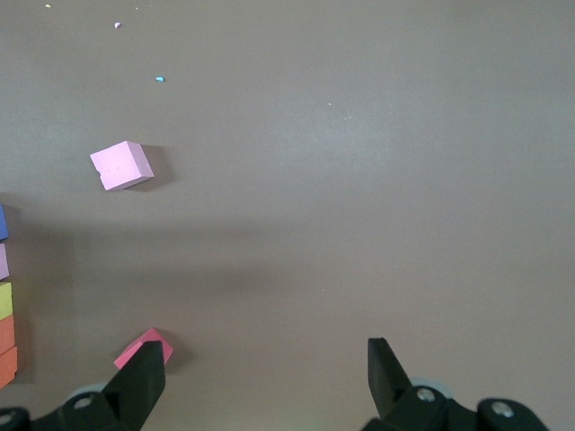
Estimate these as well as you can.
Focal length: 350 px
(1) Where along the depth axis is pixel <525, 131>, counting from the camera? No need to be exact. Say it as you would aloud.
Solution: Sixty centimetres.
(2) How far away does pixel <515, 64> sit from the point where this was shot? No need to be exact. Say it as you would aloud.
Solution: Fifty-nine centimetres.
(3) Find the distance between pixel <433, 317> and the camera. No need to be exact. Say it as you would aloud.
Solution: Sixty-four centimetres.
